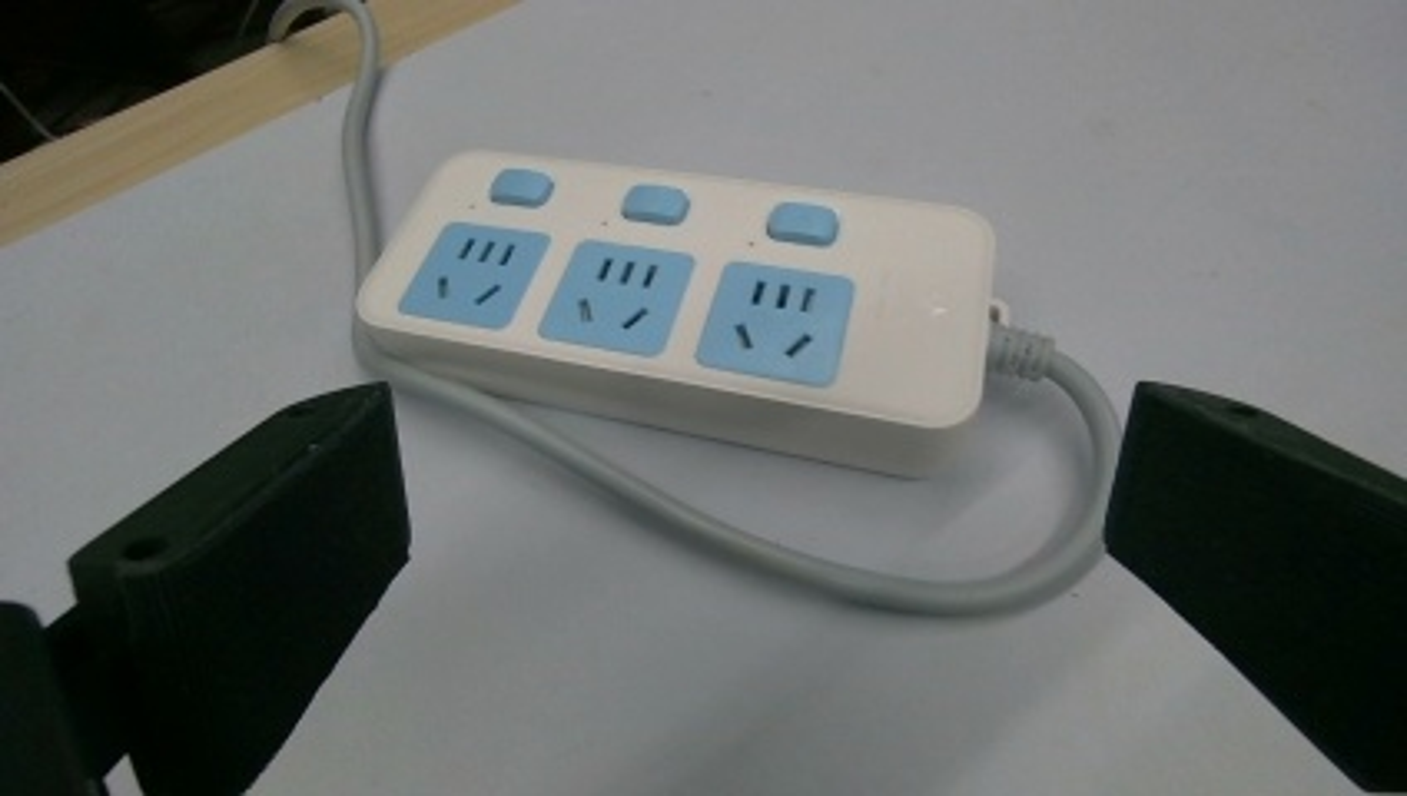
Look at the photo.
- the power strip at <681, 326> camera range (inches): 7
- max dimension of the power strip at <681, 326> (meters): 0.16
